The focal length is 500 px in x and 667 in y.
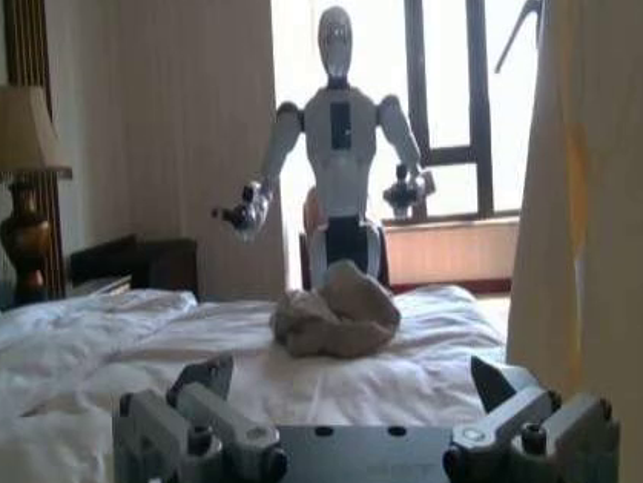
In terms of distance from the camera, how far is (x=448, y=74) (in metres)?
4.74

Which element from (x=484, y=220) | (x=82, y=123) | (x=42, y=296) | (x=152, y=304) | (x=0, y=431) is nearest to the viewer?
(x=0, y=431)

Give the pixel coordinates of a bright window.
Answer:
(442, 59)

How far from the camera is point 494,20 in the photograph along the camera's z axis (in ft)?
15.14

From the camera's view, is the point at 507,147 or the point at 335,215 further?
the point at 507,147

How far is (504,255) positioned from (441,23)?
174.3 cm

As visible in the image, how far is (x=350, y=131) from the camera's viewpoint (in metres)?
1.95

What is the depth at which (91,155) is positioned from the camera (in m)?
3.32

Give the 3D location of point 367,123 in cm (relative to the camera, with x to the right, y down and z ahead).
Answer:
(18.2, -35.6, 197.3)

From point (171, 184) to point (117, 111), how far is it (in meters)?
0.57

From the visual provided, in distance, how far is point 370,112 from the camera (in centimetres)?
199.2

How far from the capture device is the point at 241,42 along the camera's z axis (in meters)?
3.69

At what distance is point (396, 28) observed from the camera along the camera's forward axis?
470.7 centimetres

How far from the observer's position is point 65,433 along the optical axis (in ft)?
3.10

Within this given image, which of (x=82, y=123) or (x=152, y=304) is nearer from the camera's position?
(x=152, y=304)

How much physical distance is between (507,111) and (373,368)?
4120 millimetres

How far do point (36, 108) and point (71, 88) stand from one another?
37.02 inches

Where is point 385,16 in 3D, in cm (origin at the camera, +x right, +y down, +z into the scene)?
(61.8, -163.3, 471.3)
